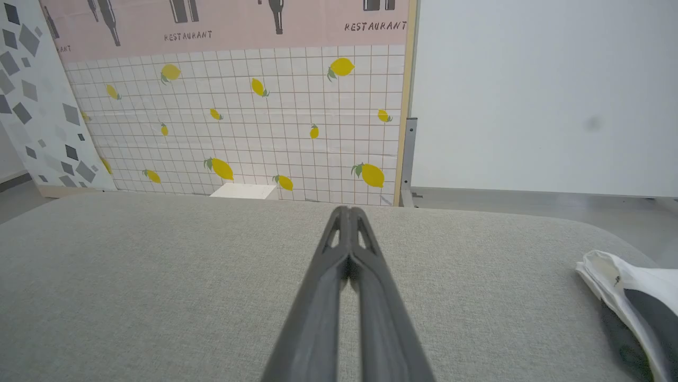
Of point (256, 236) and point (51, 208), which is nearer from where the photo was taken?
point (256, 236)

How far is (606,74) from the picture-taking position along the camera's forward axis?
2.697ft

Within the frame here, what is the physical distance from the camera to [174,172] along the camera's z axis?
1091 millimetres

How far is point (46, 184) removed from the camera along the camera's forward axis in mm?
1260

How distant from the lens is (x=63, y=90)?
3.210 ft

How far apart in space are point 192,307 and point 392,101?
2.485 feet

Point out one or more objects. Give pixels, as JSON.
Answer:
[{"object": "garment", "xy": [630, 296]}]

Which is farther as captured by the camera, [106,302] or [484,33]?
[484,33]

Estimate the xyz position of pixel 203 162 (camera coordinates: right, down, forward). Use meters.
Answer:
(-0.544, -0.116, 1.043)

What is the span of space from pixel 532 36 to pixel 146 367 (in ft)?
3.893

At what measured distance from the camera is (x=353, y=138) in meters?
0.891

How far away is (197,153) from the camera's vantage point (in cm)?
103.1

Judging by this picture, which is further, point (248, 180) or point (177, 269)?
point (248, 180)

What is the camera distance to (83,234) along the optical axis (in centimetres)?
38.0

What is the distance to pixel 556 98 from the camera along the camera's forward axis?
34.77 inches

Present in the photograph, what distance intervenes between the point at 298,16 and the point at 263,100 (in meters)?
0.279

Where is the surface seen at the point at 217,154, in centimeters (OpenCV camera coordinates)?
(-47.4, -14.2, 101.7)

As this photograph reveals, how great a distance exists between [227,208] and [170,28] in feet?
2.535
